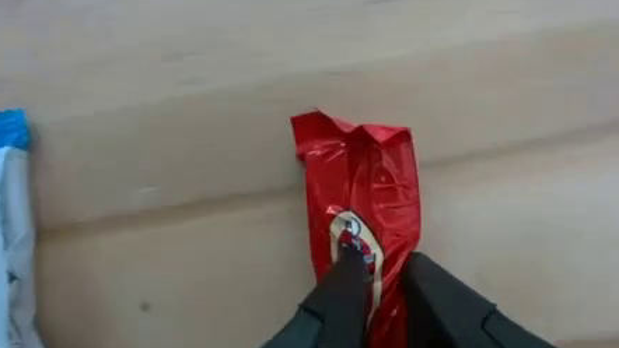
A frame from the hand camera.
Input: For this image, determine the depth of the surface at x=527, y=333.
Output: Approximately 6.4 centimeters
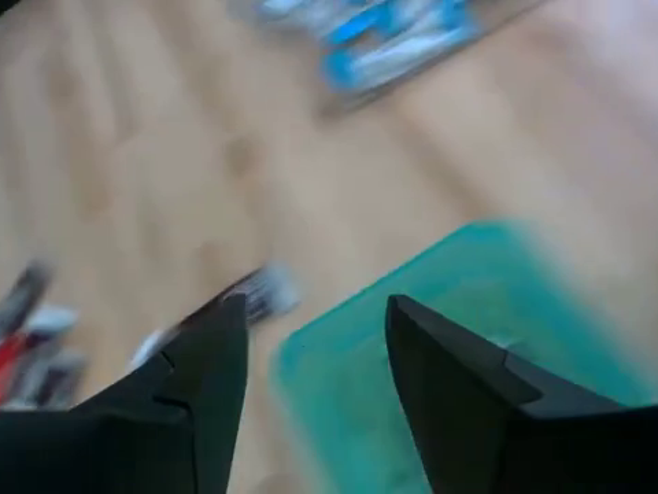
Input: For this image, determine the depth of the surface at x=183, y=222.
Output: Approximately 31.9 centimeters
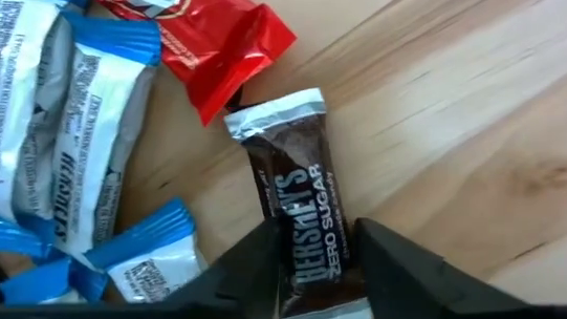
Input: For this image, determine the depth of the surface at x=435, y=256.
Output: Approximately 7.6 centimeters
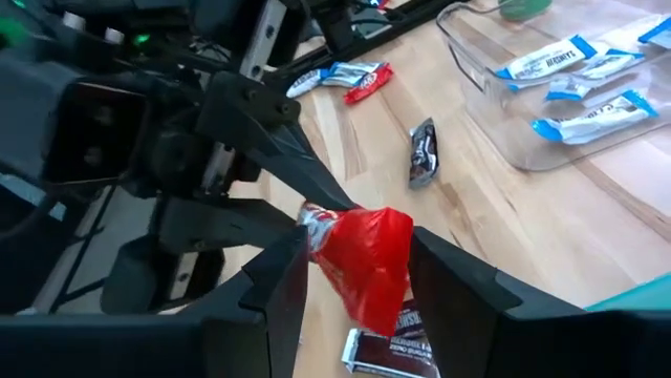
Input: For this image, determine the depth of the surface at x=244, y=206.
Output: Approximately 17.4 centimeters
